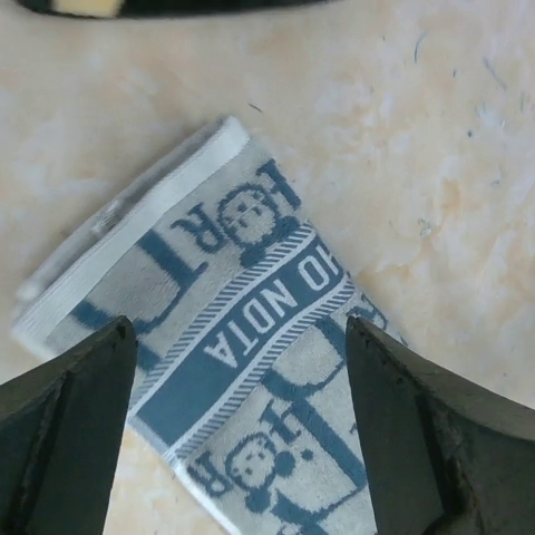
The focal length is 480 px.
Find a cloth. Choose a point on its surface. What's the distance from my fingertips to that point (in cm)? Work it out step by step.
Where the fingertips would meet: pixel (239, 330), depth ≈ 14.9 cm
Cloth: pixel (201, 256), depth ≈ 22.2 cm
Forward = object depth - fingertip depth = 22.2 - 14.9 = 7.3 cm
Right of the fingertips ≈ -1.8 cm
Down from the fingertips ≈ -2.4 cm
Distance = sqrt(forward^2 + right^2 + down^2) = sqrt(7.3^2 + (-1.8)^2 + (-2.4)^2) = 7.9 cm
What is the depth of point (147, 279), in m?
0.217
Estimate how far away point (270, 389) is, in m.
0.231
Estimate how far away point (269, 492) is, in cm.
23.0
